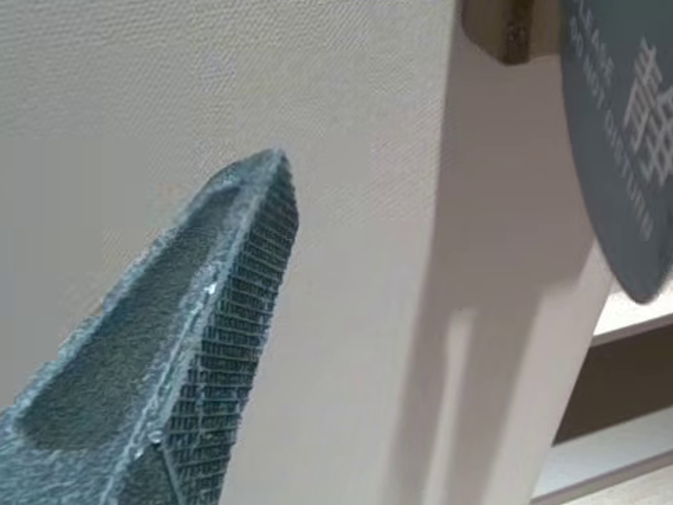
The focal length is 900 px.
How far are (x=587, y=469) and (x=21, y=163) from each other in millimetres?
884

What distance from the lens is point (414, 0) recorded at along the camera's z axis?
10.41 inches

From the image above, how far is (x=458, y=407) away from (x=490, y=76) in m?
0.242

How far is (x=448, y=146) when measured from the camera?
0.322 m

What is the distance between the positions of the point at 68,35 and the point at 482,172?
15.7 centimetres

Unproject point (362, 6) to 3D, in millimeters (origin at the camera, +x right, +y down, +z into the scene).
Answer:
(8, -71, 261)

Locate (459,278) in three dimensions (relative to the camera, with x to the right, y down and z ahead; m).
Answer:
(0.055, 0.012, 0.394)

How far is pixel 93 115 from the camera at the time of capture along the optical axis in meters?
0.265

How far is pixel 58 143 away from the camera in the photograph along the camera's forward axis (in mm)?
269

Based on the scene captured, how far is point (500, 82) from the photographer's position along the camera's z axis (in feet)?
0.997

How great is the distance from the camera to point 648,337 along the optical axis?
3.595 feet

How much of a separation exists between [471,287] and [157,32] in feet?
0.659

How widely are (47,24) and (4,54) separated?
0.043ft

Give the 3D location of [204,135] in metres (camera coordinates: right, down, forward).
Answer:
(-0.037, -0.035, 0.282)

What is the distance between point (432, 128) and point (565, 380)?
0.262m

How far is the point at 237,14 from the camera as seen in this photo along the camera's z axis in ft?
0.826

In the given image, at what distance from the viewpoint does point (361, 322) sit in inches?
15.54

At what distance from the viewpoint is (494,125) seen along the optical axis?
320 millimetres
